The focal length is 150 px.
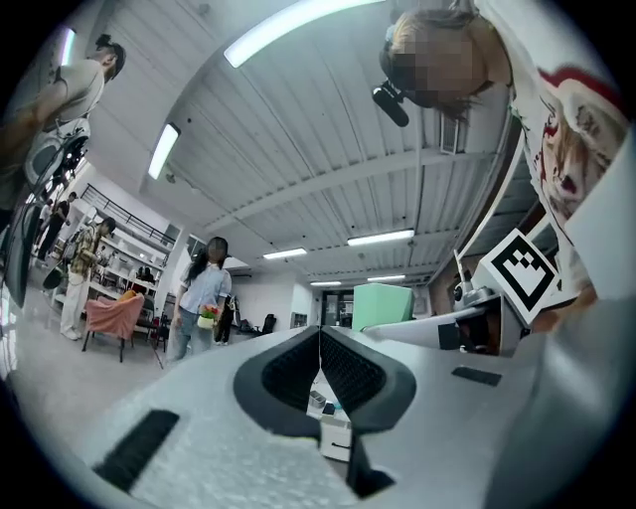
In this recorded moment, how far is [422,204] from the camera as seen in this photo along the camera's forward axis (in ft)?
8.097

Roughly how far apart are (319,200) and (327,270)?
3700 mm

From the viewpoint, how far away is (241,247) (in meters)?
4.649

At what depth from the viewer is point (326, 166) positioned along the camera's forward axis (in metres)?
2.048

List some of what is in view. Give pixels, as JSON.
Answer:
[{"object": "cup", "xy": [384, 303]}]

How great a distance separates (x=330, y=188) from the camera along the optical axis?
7.956 ft

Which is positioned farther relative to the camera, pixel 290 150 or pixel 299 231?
pixel 299 231

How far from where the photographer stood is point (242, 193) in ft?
8.541

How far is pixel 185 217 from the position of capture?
3.307 meters

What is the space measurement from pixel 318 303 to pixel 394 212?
16.636 feet

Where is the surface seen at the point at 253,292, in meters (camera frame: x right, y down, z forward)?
(-2.889, 1.743, 6.272)

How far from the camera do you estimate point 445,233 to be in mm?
2993

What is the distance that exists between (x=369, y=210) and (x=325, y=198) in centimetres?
90.0

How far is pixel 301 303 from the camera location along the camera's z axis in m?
5.840

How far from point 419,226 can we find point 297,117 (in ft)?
10.466

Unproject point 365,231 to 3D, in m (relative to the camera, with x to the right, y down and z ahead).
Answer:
(1.090, -0.533, 3.414)

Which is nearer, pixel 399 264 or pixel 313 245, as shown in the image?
pixel 313 245

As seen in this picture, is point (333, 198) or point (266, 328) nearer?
point (333, 198)
